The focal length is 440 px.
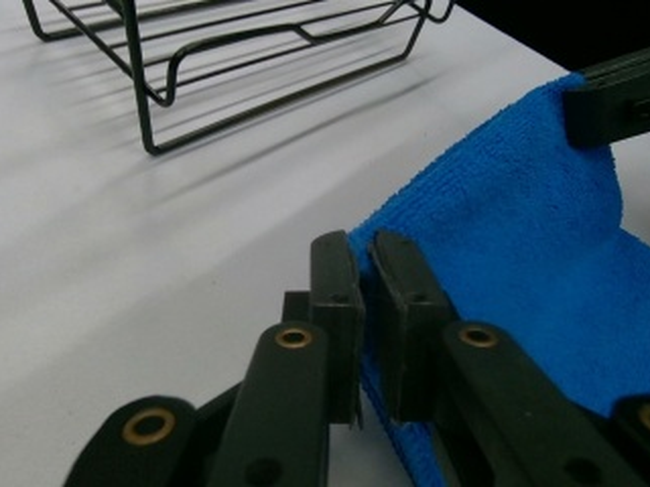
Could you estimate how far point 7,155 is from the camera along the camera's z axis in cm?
18.0

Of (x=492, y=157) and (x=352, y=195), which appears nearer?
(x=492, y=157)

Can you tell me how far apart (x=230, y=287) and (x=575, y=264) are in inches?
5.51

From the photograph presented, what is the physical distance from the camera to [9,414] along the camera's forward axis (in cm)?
12.4

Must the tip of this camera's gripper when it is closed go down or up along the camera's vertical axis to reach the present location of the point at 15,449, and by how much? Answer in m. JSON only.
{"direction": "down", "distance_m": 0.049}

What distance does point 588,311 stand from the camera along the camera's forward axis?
0.179 meters

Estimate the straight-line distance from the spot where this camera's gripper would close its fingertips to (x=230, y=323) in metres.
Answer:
0.063

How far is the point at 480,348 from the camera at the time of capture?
0.191 ft

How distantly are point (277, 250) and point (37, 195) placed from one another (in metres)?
0.097

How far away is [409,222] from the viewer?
4.29 inches

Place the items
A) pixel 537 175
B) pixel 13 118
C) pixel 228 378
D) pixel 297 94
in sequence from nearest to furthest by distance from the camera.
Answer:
pixel 228 378 → pixel 537 175 → pixel 13 118 → pixel 297 94

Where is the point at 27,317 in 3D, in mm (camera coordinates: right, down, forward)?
(-98, 24, 141)

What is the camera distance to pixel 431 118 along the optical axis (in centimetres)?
26.8

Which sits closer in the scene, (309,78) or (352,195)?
(352,195)

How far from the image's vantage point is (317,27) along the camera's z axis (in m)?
0.307

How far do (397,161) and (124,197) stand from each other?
0.135 meters

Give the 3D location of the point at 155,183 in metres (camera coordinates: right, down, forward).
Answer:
(-0.073, -0.026, 0.188)

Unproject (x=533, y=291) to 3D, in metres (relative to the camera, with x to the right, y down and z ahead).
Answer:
(0.081, 0.018, 0.172)

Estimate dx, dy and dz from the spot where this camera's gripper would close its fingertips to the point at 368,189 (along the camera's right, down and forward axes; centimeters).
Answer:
(1.4, -3.4, 10.2)

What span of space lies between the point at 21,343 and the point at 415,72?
0.270 m

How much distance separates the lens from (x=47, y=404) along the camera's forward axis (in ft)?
0.418

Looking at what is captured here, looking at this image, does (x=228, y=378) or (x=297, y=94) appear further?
(x=297, y=94)

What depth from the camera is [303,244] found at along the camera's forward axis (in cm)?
18.6

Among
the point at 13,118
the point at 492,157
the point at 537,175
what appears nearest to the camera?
the point at 492,157

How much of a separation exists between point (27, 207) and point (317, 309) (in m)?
0.153

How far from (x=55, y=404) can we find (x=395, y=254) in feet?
0.371

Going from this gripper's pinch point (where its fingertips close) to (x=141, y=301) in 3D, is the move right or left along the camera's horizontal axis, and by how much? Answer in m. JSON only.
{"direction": "left", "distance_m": 0.072}
